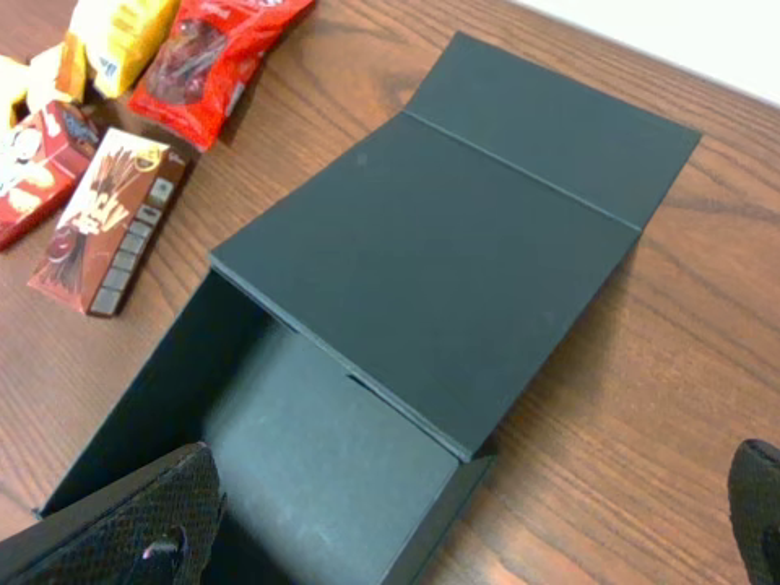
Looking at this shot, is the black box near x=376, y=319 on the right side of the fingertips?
no
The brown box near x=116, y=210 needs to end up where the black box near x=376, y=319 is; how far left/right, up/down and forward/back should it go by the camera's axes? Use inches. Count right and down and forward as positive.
[8.9, 3.1, -4.5]
